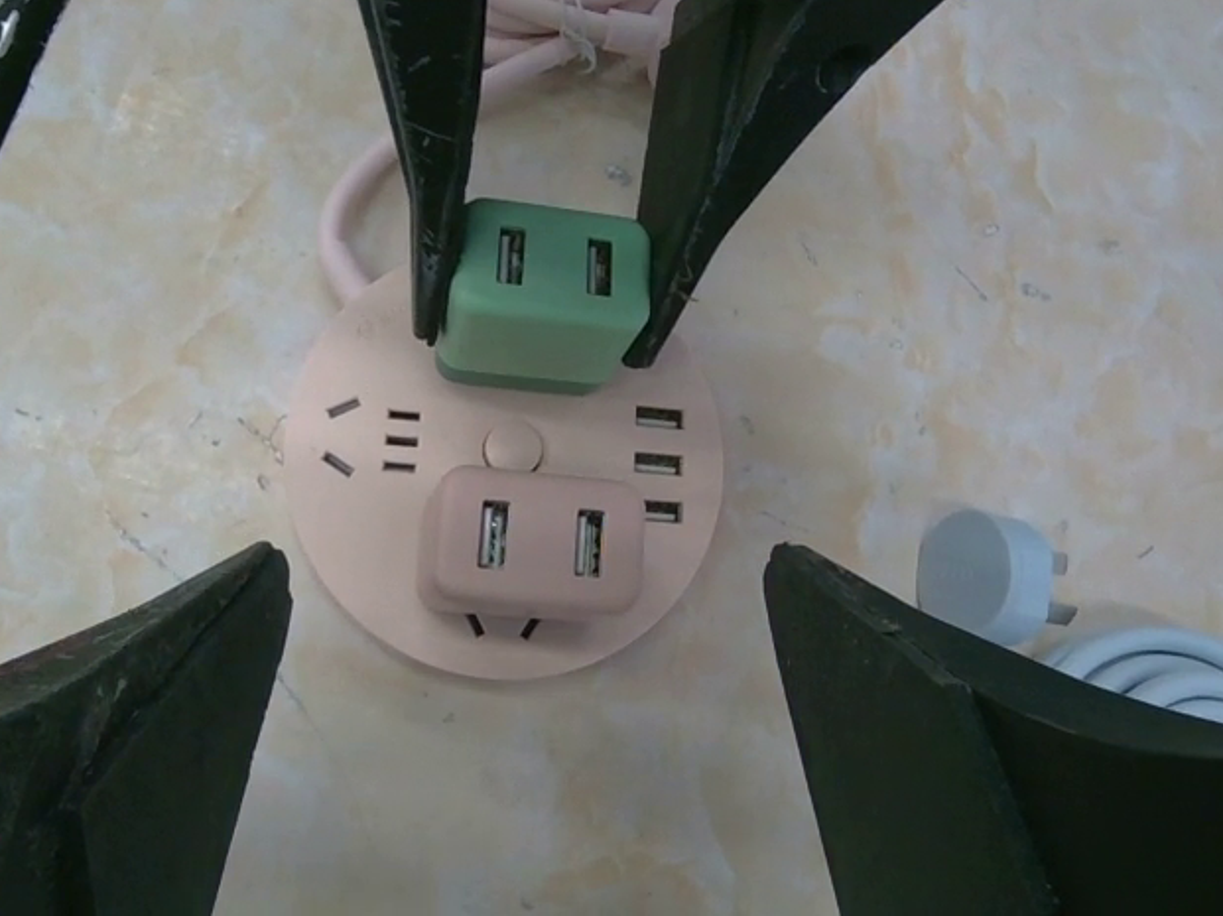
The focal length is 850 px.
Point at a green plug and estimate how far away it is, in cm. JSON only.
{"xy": [536, 296], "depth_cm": 16.7}
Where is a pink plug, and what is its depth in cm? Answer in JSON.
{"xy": [532, 542], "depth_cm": 16.5}
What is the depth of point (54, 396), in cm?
21.7
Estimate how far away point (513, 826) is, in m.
0.218
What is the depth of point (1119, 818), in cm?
6.0
